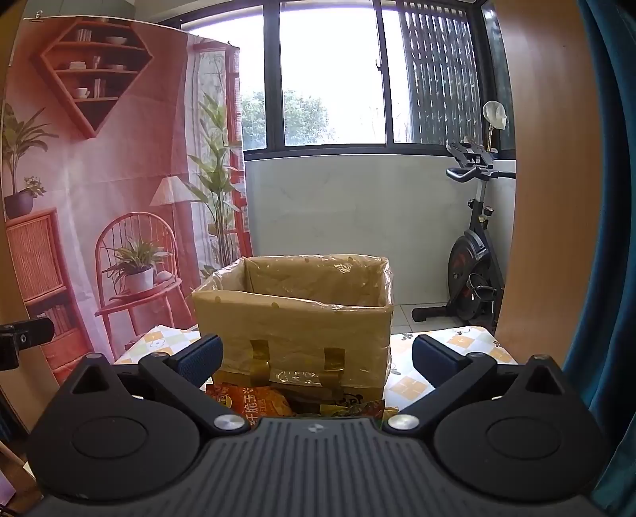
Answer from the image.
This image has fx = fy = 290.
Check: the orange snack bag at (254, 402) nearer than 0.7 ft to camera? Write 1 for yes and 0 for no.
0
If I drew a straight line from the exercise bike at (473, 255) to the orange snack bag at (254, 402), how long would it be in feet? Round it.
4 ft
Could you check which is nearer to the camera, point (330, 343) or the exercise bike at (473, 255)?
point (330, 343)
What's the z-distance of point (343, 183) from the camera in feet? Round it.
6 ft
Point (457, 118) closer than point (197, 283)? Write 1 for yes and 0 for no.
0
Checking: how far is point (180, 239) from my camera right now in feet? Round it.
4 ft
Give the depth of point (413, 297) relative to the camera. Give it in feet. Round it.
6 ft
